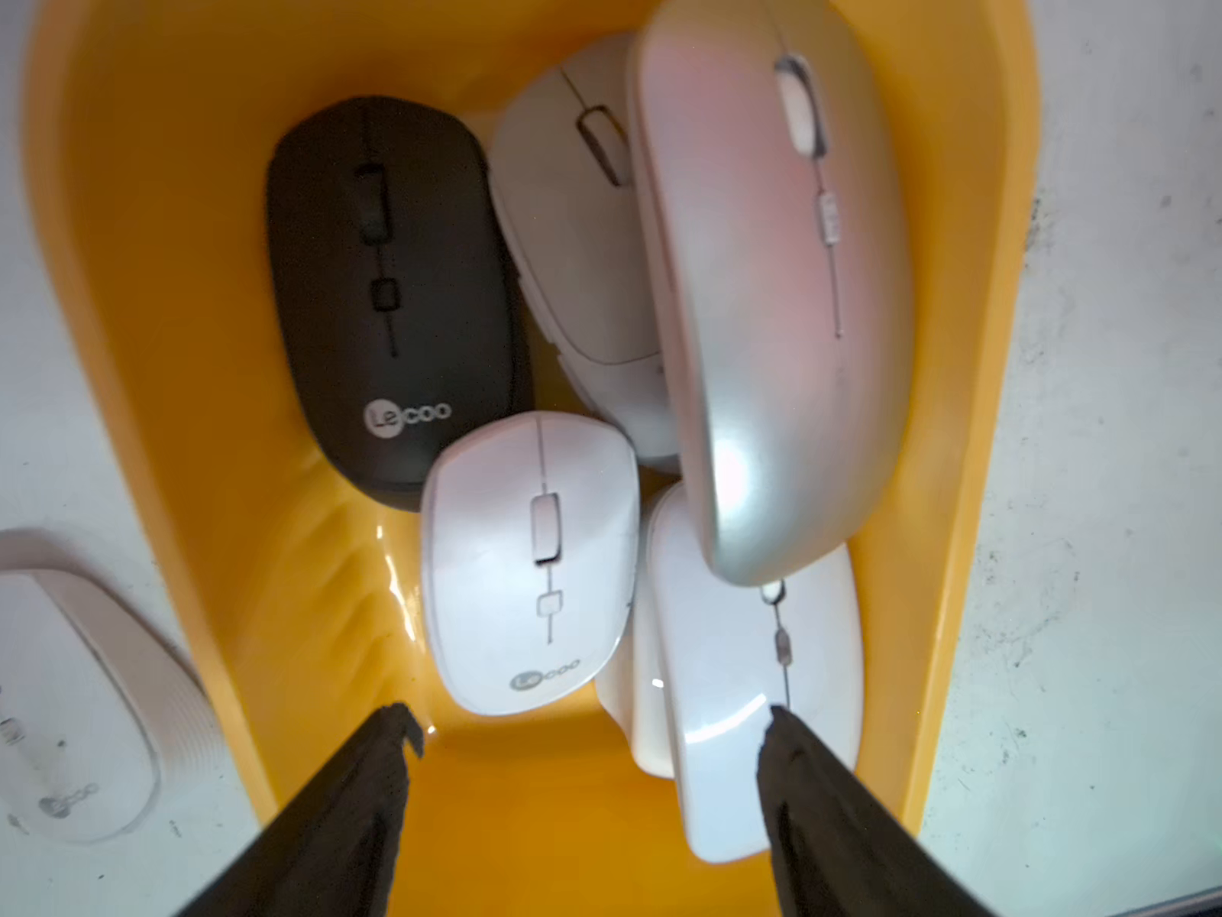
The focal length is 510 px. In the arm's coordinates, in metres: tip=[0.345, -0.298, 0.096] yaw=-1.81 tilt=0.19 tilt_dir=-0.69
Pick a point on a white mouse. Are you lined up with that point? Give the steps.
White mouse: pixel (566, 205)
Spot straight below the gripper: (568, 621)
Gap right in the picture ≈ 0.001 m
Gap up in the picture ≈ 0.092 m
Picture right, in the arm's axes = (cos(yaw), sin(yaw)) = (cos(-1.81), sin(-1.81)) = (-0.237, -0.972)
Picture up, in the arm's axes = (-sin(yaw), cos(yaw)) = (0.972, -0.237)
Move = gap right × picture right + gap up × picture up = 0.001 × (-0.237, -0.972) + 0.092 × (0.972, -0.237) = (0.089, -0.023) m
New position = tip + move = (0.345, -0.298) + (0.089, -0.023) = (0.434, -0.321) m
Length of the move = √(0.089² + (-0.023)²) = 0.092 m
Lined up (within 0.02 m)? 0.092 ≥ 0.02, so no
